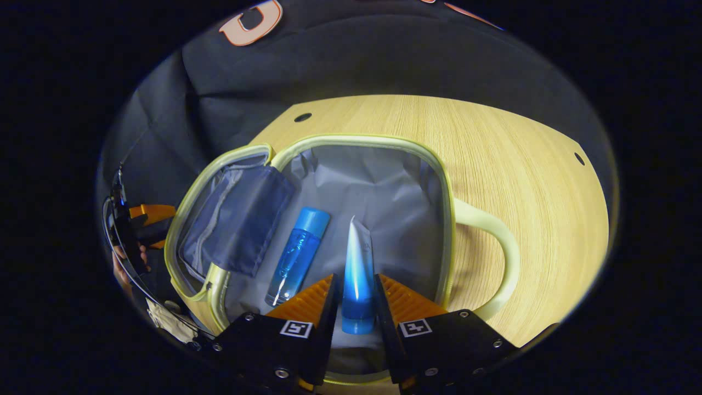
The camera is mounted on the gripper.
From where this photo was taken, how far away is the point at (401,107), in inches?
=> ~14.1 inches
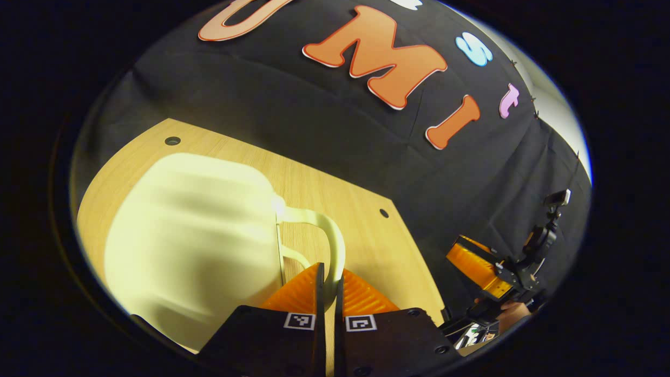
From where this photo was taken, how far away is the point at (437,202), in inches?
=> ~25.1 inches
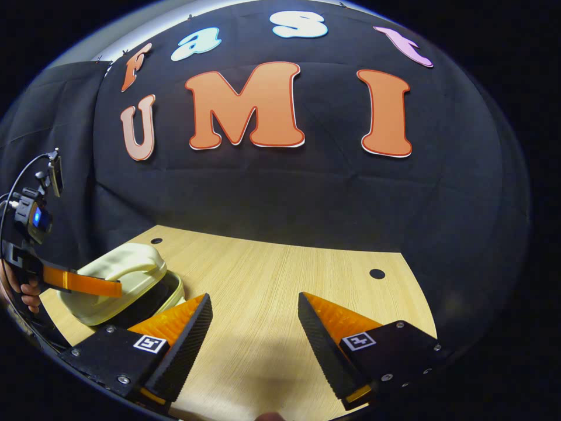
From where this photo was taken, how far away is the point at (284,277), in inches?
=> ~20.3 inches
